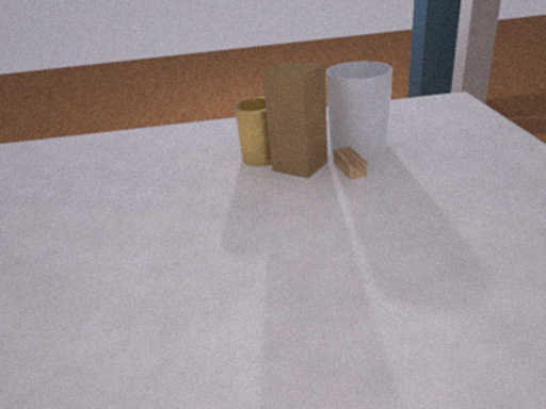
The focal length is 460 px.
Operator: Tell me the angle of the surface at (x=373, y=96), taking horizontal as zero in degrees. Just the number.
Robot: 89
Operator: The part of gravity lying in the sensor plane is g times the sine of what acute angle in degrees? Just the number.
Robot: 59
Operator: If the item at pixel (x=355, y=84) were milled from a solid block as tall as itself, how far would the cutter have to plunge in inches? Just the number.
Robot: 5.5
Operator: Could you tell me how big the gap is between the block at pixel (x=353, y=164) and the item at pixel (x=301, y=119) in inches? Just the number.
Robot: 0.4
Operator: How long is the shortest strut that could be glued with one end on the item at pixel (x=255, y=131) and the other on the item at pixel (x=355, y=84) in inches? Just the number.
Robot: 3.6
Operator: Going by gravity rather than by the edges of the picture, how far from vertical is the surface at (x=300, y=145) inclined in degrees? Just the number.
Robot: 0
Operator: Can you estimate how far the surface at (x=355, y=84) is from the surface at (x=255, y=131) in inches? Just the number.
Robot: 7.4
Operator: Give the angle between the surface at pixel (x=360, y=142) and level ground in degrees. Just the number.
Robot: 88
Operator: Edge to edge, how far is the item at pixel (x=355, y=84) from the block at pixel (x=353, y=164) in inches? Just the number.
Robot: 0.3
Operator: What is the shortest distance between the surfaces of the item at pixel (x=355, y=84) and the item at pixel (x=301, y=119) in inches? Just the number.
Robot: 1.3
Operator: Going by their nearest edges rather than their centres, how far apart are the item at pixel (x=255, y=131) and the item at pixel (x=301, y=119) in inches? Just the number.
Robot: 0.4
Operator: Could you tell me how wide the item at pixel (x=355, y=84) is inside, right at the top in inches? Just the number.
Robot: 4.4
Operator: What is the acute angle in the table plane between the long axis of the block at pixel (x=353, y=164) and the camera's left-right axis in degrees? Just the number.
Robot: 75
